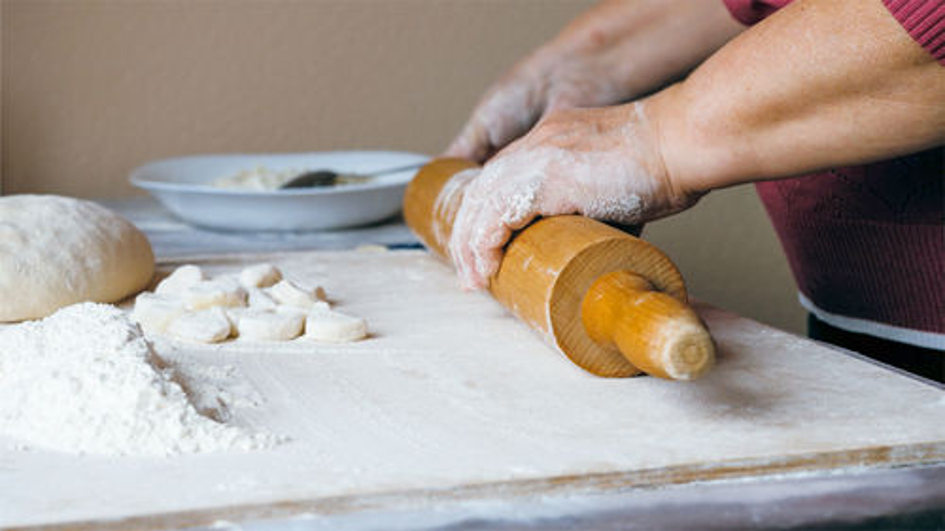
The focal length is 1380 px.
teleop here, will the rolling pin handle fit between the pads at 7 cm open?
yep

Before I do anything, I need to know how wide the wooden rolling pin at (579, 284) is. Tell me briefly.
Around 7.1 cm, I'd say.

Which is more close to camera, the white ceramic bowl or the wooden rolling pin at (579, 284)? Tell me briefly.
The wooden rolling pin is nearer the lens.

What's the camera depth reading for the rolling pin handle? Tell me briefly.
I'd estimate 69.5 cm.

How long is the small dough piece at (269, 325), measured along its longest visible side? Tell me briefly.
Roughly 4.0 cm at its longest.

